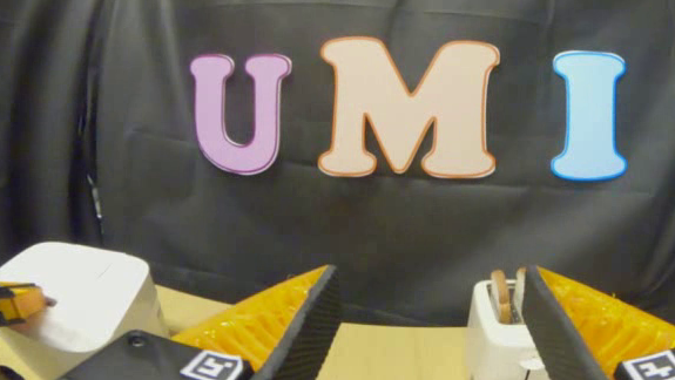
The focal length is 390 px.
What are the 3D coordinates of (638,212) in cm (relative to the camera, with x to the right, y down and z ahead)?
(63.9, 9.1, 63.3)

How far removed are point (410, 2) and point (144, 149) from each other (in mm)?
743

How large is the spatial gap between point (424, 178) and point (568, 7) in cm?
56.4

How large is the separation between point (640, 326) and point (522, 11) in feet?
2.72

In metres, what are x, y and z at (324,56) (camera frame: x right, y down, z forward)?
(-0.038, -0.318, 0.765)

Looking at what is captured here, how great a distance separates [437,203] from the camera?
77.4cm

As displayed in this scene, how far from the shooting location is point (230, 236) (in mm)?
901

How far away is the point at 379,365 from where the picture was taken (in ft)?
1.98

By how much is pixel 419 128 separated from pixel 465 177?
15.2 centimetres

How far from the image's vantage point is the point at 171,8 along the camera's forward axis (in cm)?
76.4

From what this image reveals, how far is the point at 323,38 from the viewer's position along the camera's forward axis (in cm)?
75.9

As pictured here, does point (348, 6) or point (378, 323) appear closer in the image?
point (348, 6)

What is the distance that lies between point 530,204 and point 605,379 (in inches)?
29.41

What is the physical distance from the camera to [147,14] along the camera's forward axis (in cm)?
75.3

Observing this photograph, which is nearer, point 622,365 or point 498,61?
point 622,365

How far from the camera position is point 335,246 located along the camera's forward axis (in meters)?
0.85

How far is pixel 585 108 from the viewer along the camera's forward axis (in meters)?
0.66

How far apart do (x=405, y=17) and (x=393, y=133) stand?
0.954ft

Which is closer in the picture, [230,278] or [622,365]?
[622,365]

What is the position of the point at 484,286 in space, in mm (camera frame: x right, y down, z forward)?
(233, 194, 584)

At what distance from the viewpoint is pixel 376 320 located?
865mm
